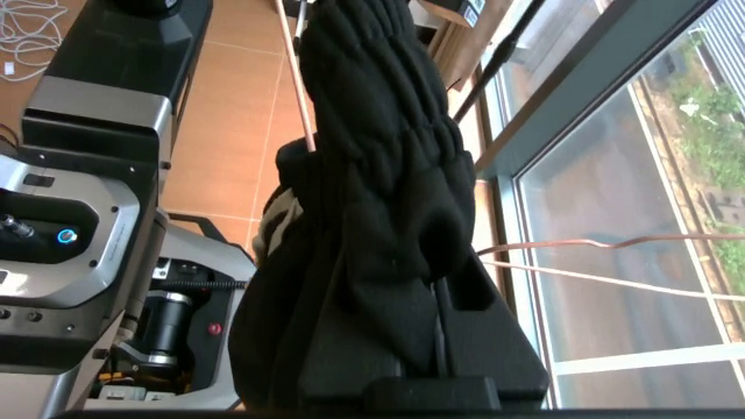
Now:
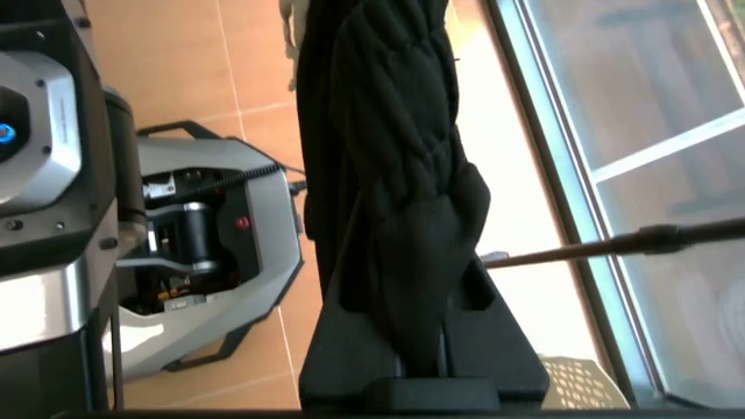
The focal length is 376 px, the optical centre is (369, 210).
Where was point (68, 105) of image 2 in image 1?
[126, 230]
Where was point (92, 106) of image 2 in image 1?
[143, 231]
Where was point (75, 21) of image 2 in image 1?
[160, 164]
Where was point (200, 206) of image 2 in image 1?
[183, 299]
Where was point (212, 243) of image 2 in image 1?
[178, 339]
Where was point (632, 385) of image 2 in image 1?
out of view
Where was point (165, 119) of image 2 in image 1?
[184, 207]
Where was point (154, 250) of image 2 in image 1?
hidden
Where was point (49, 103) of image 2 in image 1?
[114, 226]
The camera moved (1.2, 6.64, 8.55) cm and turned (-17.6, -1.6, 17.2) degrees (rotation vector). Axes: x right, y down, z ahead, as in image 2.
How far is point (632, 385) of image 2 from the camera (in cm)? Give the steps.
In image 1: out of view, so can't triangulate
Depth by eye ≈ 116.0 cm
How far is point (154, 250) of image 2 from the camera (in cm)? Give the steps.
In image 1: hidden, so can't triangulate
Depth by eye ≈ 82.8 cm
